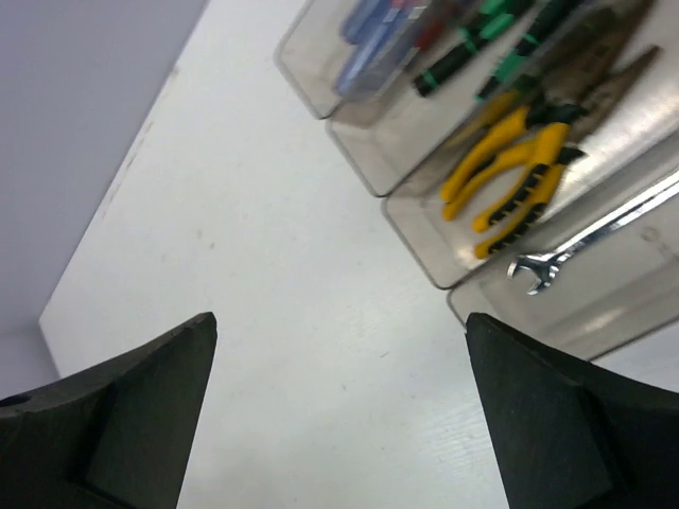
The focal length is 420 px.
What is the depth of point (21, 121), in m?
0.463
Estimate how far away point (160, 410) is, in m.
0.104
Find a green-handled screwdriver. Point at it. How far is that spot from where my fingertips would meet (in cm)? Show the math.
Where the fingertips would meet: at (338, 322), depth ≈ 14.9 cm
Green-handled screwdriver: at (495, 15), depth ≈ 28.1 cm
Forward = object depth - fingertip depth = 28.1 - 14.9 = 13.2 cm
Right of the fingertips ≈ 10.5 cm
Down from the fingertips ≈ -18.8 cm
Total distance = √(forward² + right² + down²) = √(13.2² + 10.5² + (-18.8)²) = 25.3 cm
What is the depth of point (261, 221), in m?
0.450
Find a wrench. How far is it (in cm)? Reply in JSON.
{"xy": [545, 264], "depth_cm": 29.2}
